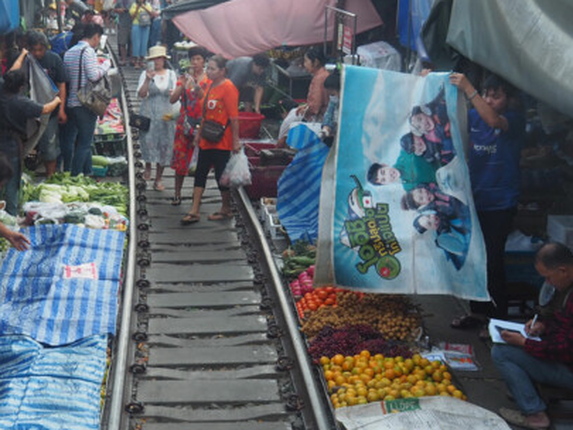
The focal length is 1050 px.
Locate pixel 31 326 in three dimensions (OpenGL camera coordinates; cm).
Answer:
(-202, -89, -821)

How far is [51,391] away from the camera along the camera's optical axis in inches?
278

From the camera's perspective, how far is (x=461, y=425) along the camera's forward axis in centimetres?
685

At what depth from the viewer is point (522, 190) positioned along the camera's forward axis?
992cm

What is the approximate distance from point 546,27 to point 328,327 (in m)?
2.95

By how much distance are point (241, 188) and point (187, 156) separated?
2.86 feet

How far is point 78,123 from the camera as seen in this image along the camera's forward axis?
13130mm

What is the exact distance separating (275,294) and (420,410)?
2964 millimetres

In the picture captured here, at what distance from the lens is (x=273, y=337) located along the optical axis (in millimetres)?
9068

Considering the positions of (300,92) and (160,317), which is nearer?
(160,317)

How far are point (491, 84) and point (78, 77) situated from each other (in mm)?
5764

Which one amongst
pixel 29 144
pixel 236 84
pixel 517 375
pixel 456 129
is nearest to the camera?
pixel 517 375

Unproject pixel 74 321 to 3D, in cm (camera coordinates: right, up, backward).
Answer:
(-172, -87, -839)

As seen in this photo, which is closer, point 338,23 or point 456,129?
point 456,129

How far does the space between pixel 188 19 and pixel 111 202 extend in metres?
4.84

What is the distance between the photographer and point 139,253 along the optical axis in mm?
11102

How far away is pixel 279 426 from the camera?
7418mm

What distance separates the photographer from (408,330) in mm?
8875

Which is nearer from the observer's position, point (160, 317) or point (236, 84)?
point (160, 317)

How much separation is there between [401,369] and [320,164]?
150 inches

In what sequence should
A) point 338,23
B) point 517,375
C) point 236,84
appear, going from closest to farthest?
point 517,375 → point 338,23 → point 236,84

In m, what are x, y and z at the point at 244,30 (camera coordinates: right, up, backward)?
(-0.64, 2.75, -15.71)

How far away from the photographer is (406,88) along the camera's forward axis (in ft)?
28.8
